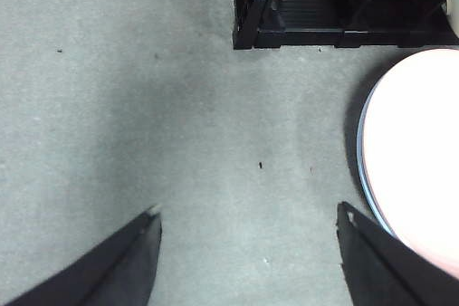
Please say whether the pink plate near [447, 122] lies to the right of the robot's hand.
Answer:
yes
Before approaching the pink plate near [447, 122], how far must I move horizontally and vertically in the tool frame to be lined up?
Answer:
17.8 centimetres right, 6.4 centimetres down
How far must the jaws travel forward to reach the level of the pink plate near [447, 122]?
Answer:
approx. 24.4 centimetres
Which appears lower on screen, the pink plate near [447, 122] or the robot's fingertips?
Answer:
the robot's fingertips
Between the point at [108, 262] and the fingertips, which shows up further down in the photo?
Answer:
the point at [108, 262]
